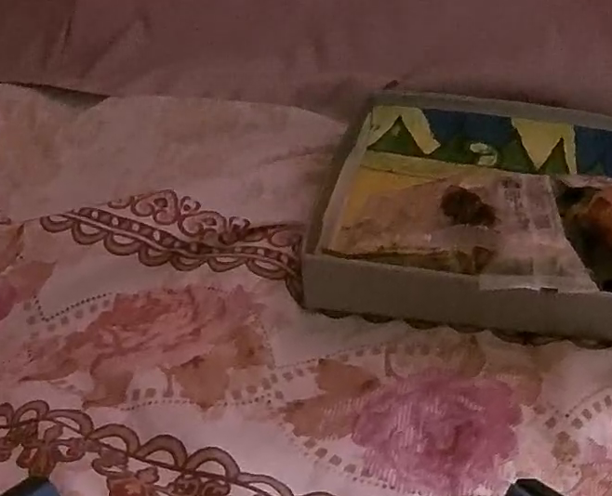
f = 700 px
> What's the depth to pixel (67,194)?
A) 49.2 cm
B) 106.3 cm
A) 49.2 cm
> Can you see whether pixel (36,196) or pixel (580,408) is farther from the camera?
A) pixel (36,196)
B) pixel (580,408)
A) pixel (36,196)
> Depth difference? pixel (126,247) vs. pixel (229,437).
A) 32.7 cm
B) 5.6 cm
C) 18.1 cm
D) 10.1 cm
D) 10.1 cm
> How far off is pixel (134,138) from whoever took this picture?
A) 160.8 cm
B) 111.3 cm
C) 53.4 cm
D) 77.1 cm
C) 53.4 cm
